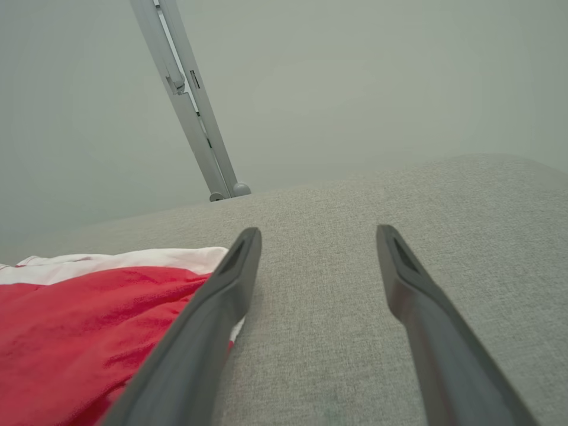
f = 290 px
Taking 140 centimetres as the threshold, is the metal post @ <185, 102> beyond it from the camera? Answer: Nope.
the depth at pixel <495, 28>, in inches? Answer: 20.5 inches.
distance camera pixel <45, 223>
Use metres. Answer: 0.778 metres.
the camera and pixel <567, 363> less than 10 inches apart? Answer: Yep.
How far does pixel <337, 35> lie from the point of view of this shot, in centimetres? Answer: 54.7 centimetres.
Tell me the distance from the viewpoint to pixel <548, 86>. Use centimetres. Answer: 56.7 centimetres.
